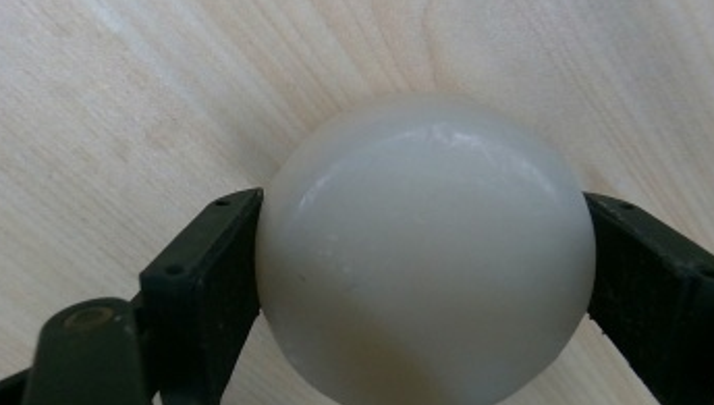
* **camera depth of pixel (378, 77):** 11.3 centimeters
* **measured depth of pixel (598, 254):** 8.6 centimeters
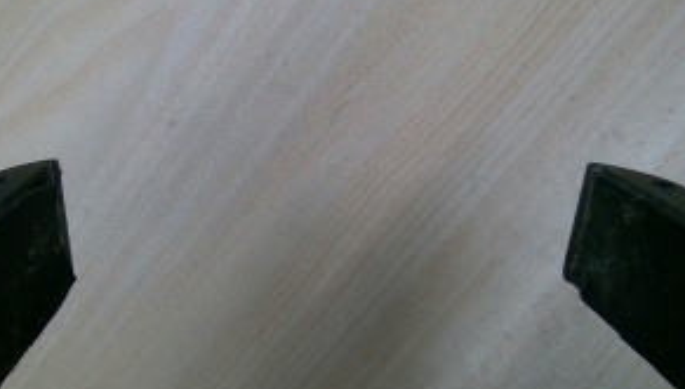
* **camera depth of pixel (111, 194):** 14.5 centimeters
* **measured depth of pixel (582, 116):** 14.6 centimeters
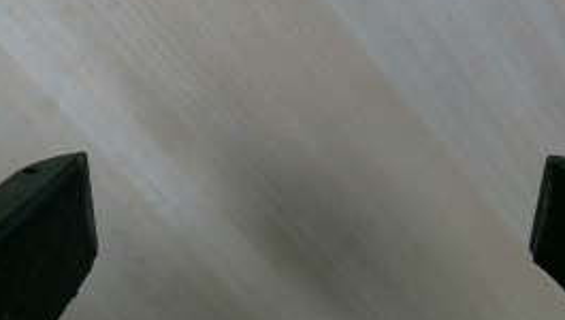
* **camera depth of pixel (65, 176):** 8.1 centimeters
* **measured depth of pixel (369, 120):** 14.4 centimeters
